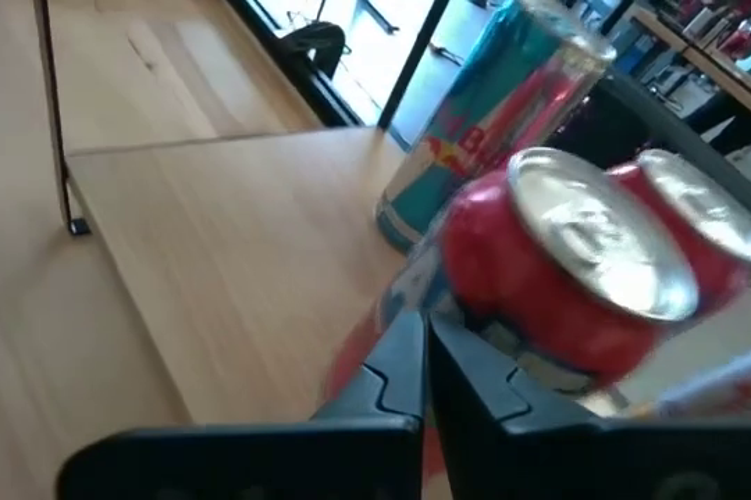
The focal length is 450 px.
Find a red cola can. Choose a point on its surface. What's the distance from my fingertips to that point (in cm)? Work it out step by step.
Where the fingertips would meet: pixel (436, 328), depth: about 10.9 cm
Red cola can: pixel (725, 243), depth: about 14.4 cm
Ahead = object depth - fingertip depth = 14.4 - 10.9 = 3.5 cm
Right of the fingertips: about 9.7 cm
Down from the fingertips: about -2.1 cm
Straight-line distance = sqrt(ahead^2 + right^2 + down^2) = sqrt(3.5^2 + 9.7^2 + (-2.1)^2) = 10.5 cm
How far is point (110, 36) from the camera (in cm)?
32.9
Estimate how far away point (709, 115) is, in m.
2.62
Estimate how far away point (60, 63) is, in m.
0.29
